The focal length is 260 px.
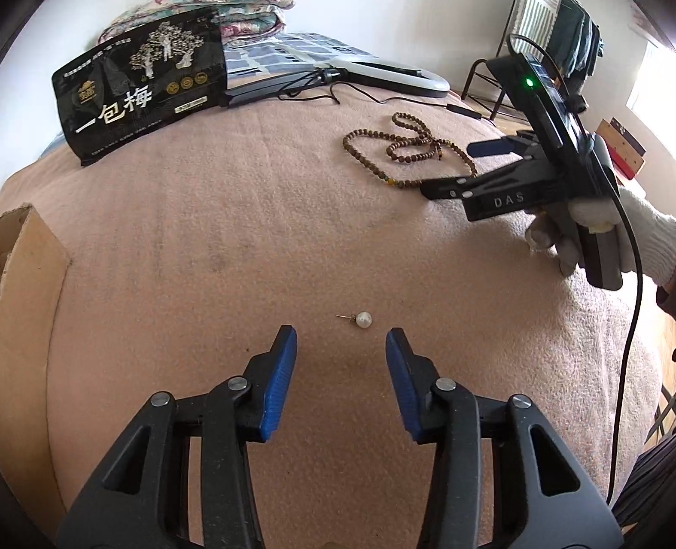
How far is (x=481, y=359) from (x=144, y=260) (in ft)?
0.738

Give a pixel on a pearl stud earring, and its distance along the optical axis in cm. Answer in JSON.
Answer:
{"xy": [363, 319], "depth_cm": 13.8}

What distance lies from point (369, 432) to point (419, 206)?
6.50 inches

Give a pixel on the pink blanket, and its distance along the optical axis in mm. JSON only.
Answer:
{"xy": [252, 236], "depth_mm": 165}

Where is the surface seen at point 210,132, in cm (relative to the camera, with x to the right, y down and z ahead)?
(-14.2, -15.6, 23.8)

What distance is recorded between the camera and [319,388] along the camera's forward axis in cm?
12.0

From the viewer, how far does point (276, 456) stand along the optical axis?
0.325 ft

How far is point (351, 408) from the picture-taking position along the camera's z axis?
116 millimetres

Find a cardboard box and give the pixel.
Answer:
[25, 271]

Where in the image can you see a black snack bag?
(141, 82)

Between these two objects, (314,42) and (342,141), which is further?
(314,42)

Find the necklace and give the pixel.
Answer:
[407, 146]

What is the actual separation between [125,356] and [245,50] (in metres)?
0.958

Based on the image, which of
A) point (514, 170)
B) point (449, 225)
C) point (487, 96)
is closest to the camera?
point (514, 170)

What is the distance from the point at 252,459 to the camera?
0.096m

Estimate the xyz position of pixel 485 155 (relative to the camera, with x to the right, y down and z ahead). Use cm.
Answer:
(16.4, -13.1, 23.8)

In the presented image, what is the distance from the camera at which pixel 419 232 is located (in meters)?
0.183

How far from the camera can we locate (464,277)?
0.166 meters

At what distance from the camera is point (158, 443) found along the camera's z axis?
47mm

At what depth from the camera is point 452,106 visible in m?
0.355

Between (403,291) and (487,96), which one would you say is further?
(487,96)

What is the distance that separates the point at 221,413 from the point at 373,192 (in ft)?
0.602
